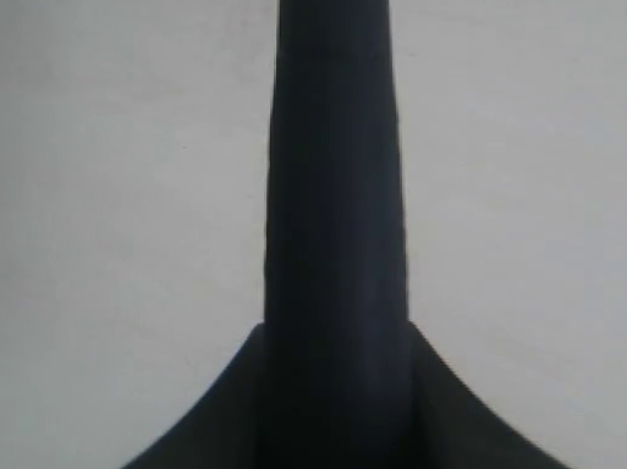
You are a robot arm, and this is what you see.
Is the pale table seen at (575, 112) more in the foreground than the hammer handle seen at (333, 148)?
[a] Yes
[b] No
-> b
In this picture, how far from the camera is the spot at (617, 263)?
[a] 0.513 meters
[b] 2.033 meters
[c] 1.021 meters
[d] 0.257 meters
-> d
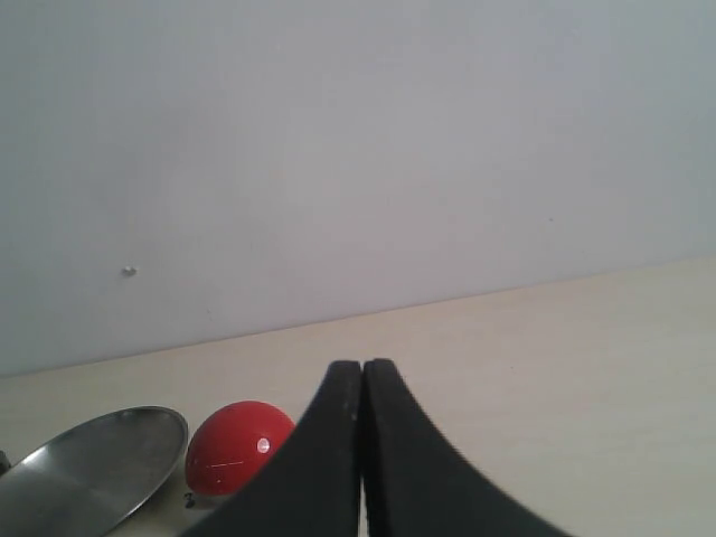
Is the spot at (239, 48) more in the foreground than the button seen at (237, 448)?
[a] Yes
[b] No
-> b
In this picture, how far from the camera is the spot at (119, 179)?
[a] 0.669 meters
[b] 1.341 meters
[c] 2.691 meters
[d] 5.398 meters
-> a
